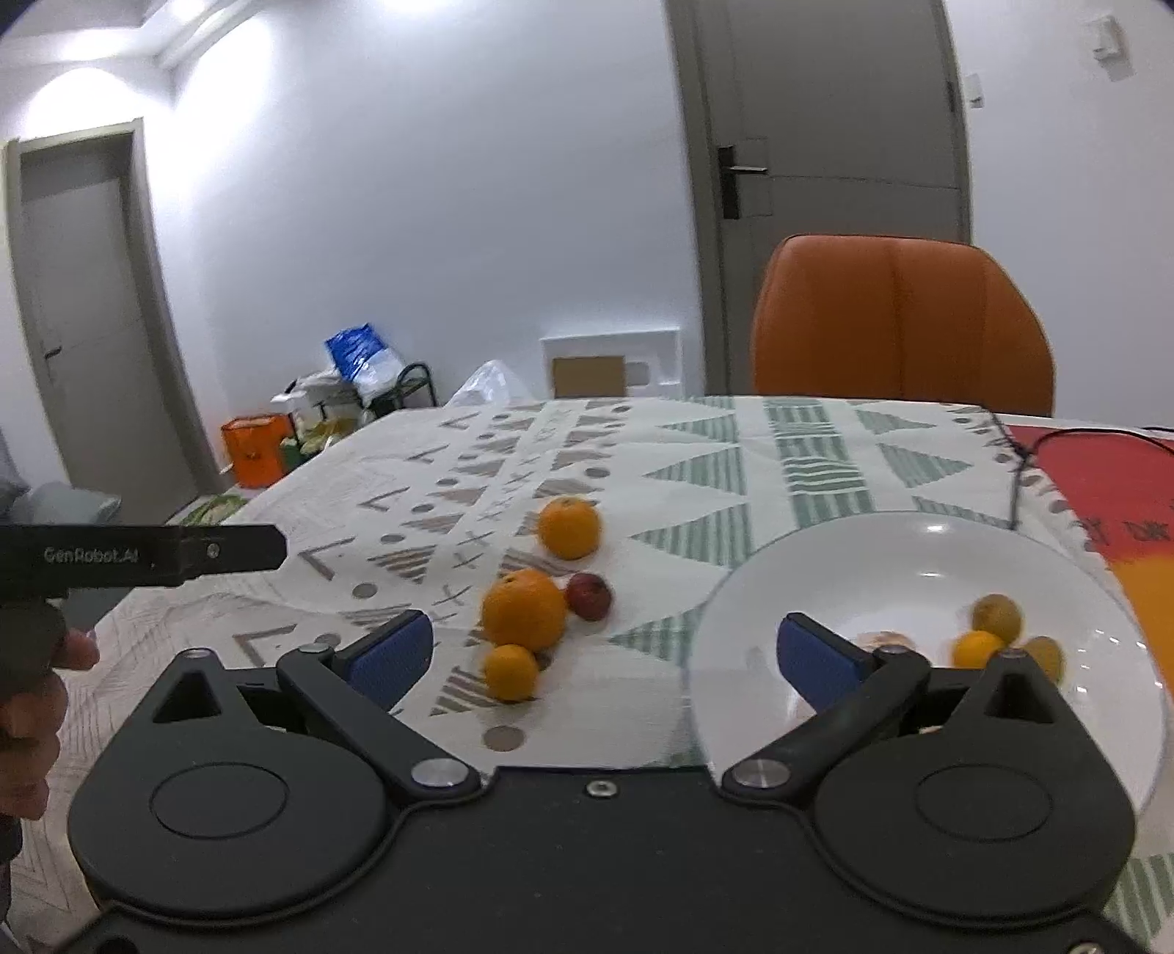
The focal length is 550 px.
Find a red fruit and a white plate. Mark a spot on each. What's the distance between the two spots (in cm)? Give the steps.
Red fruit: at (588, 596), depth ≈ 26.7 cm
White plate: at (866, 565), depth ≈ 24.4 cm
Gap in the image plane ≈ 13.7 cm
Depth gap = 26.7 − 24.4 = 2.3 cm
Straight-line distance = √(gap in the image plane² + depth gap²) = √(13.7² + 2.3²) = 13.9 cm
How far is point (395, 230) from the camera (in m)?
1.718
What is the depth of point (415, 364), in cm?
186.4
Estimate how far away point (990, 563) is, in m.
0.221
